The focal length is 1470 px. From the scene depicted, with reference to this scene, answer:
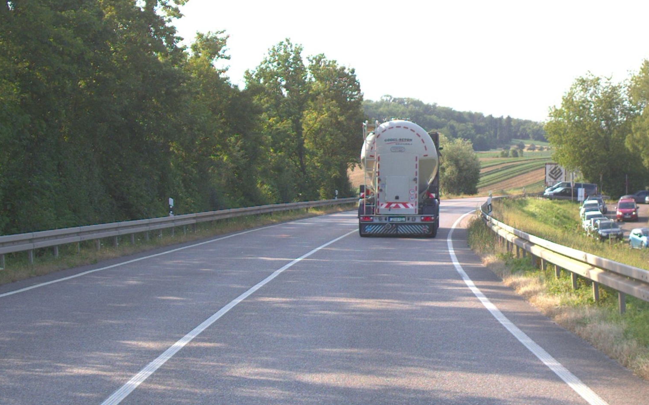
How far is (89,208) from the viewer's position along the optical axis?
4441 cm

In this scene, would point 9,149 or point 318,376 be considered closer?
point 318,376

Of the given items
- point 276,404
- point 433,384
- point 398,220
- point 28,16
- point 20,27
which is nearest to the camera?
point 276,404

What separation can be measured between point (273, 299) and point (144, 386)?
974 cm

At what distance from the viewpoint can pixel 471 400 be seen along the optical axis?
11.0 metres

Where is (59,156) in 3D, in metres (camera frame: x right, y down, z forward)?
(-7.41, -1.29, 41.34)

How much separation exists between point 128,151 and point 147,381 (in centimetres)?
3701

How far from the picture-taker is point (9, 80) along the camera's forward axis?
36.9 metres

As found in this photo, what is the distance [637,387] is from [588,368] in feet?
3.73

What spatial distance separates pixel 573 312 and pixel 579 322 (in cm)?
119

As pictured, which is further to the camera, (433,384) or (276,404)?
(433,384)

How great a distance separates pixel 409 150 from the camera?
154 feet

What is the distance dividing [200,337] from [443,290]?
8.52 m

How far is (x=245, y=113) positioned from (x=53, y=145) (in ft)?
74.3

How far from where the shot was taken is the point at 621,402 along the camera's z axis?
11.1 metres

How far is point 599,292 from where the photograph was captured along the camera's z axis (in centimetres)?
2005

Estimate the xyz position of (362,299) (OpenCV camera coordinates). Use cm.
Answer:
(55, 140, 2136)

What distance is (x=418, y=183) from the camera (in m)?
46.6

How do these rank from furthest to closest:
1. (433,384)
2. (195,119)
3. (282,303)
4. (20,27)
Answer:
(195,119) → (20,27) → (282,303) → (433,384)

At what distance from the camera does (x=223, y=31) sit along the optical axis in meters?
66.1

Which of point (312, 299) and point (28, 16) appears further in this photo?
point (28, 16)

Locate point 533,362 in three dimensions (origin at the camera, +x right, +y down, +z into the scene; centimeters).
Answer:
(194, 148, 1364)

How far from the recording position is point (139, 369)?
12.8 metres
